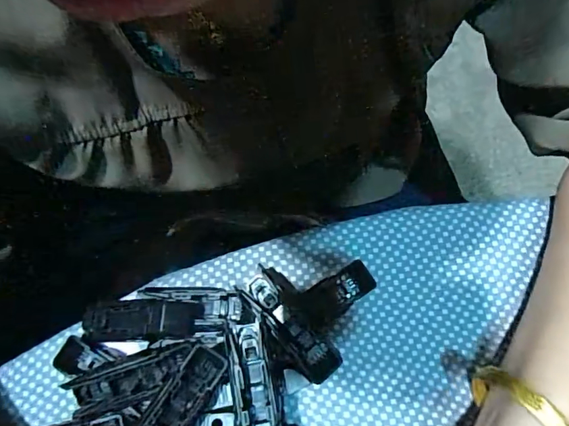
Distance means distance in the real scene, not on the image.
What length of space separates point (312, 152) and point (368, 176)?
0.231 feet

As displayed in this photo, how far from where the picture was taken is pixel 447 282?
0.251 m

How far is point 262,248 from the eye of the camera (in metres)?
0.265

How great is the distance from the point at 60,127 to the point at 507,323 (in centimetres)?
27.0

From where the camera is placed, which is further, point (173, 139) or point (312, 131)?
point (312, 131)

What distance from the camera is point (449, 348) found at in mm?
244

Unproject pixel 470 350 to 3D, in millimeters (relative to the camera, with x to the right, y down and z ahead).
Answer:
(106, 78, 243)

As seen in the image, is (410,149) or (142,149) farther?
(410,149)

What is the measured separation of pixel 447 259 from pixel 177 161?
187 millimetres

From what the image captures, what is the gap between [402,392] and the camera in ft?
0.792

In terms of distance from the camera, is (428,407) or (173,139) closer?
(428,407)

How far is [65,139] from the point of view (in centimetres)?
25.0

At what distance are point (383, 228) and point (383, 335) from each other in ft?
0.204

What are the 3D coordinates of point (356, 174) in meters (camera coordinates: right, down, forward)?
(0.084, -0.045, 0.504)

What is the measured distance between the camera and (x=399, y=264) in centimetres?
25.6

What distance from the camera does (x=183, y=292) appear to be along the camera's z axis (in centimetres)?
25.2

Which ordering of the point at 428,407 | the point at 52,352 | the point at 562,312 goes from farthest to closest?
1. the point at 52,352
2. the point at 428,407
3. the point at 562,312

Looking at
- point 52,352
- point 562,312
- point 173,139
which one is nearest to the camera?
point 562,312

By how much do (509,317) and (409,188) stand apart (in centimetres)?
25.9

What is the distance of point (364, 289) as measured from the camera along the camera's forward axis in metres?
0.242

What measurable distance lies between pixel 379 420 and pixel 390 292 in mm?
69

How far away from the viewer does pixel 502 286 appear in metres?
0.248

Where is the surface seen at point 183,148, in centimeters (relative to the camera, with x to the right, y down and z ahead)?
(-6.6, -4.3, 30.0)
